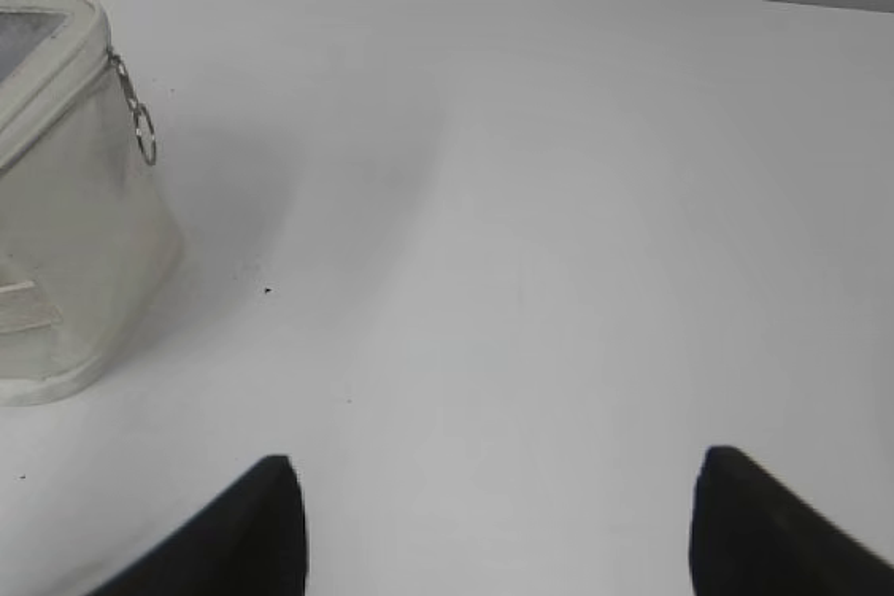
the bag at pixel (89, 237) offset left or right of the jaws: Left: 0.18m.
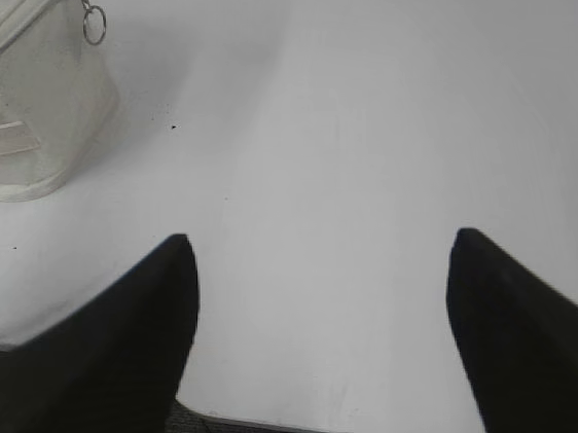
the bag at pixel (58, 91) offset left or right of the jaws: Left: 0.18m.
